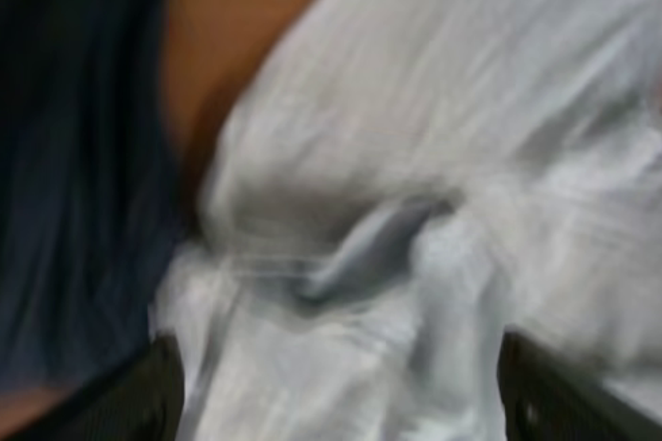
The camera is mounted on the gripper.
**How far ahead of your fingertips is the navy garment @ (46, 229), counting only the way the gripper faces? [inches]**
3.1

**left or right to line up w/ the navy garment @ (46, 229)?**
left

